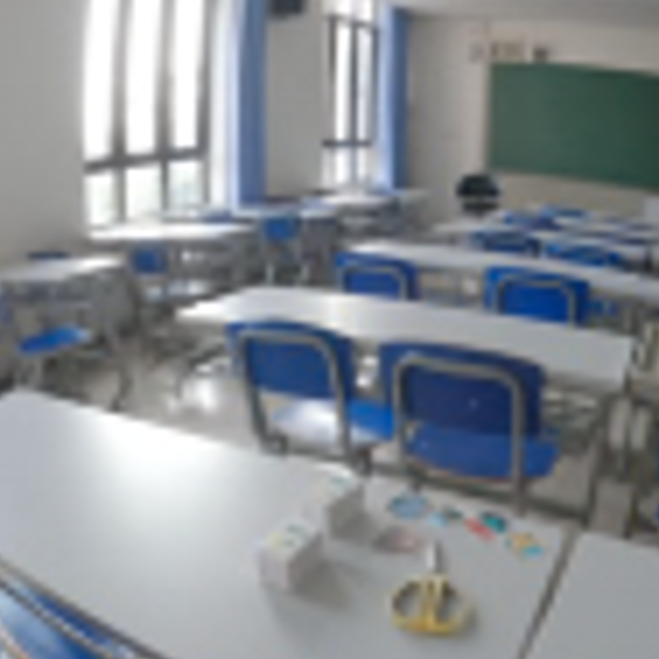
Q: In the actual world, the spot at pixel (x=283, y=333) is how far from the spot at pixel (x=480, y=417)?
A: roughly 0.53 meters
Q: Okay, the spot at pixel (x=487, y=38) versus the spot at pixel (x=283, y=333): which one's closer to the camera?
A: the spot at pixel (x=283, y=333)
Q: Say whether the spot at pixel (x=501, y=164) sits closer to the lens than the spot at pixel (x=571, y=641) does.
A: no
Q: Camera distance of the spot at pixel (x=255, y=143)?
A: roughly 4.86 meters
Q: Taking depth into account, what's the distance between the spot at pixel (x=255, y=143) and the spot at pixel (x=487, y=38)?
A: roughly 3.63 meters
Q: Find the distance between the spot at pixel (x=417, y=108) and the camera.
A: roughly 7.33 meters
